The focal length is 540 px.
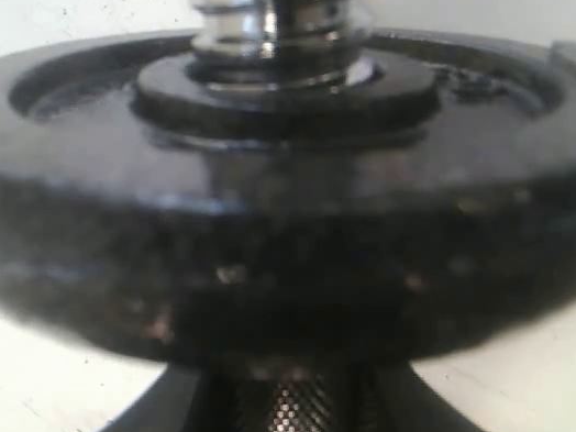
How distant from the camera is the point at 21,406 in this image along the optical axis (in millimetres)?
200

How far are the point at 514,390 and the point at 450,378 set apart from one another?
0.067 feet

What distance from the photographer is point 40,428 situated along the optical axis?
7.87 inches

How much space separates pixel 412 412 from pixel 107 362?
0.14m

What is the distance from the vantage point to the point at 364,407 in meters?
0.09

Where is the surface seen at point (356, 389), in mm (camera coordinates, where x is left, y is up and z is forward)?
(-11, -29, 90)

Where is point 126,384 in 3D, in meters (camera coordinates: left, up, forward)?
(0.057, -0.060, 0.194)

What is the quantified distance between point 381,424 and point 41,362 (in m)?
0.16

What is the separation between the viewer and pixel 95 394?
0.20 m

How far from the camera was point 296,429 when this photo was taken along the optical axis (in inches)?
3.28

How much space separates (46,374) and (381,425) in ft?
0.53

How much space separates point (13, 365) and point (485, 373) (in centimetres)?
16.6

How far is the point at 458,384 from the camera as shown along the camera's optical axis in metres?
0.18

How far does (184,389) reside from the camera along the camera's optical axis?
85 millimetres

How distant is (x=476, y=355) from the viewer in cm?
17.8

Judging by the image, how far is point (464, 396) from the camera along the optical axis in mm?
180

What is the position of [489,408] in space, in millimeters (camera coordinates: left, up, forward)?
(-66, -63, 180)

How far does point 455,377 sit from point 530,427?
0.092 feet
